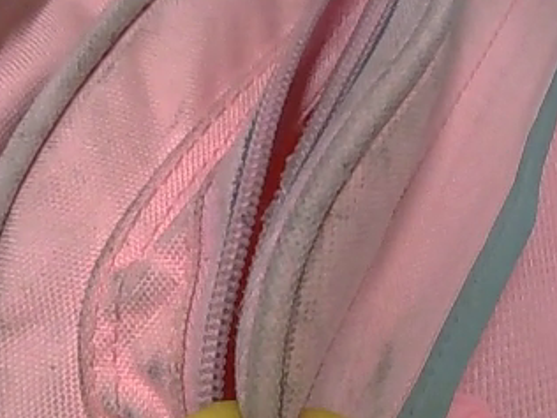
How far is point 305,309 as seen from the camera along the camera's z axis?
0.094m

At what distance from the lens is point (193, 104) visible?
12.3 cm

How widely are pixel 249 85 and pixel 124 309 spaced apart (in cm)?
4.6

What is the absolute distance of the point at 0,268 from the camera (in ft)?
0.360

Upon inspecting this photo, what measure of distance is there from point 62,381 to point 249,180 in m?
0.043

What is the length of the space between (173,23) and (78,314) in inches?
2.17

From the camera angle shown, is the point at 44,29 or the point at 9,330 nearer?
the point at 9,330

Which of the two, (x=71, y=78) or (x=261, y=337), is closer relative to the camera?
(x=261, y=337)

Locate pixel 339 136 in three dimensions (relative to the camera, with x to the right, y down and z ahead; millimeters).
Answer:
(9, -11, 107)

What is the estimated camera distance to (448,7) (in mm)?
130

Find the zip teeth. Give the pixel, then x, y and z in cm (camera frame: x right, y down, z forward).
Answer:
(221, 323), at (-0.8, 1.6, 10.0)

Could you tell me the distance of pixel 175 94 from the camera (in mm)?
123

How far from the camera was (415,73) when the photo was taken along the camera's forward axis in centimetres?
11.9

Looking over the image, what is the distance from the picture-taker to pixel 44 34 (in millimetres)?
128

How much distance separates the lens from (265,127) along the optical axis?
0.391ft

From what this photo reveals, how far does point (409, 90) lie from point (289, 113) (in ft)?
0.069

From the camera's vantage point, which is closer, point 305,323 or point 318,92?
point 305,323

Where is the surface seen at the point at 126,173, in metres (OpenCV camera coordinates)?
(-0.026, -0.006, 0.117)
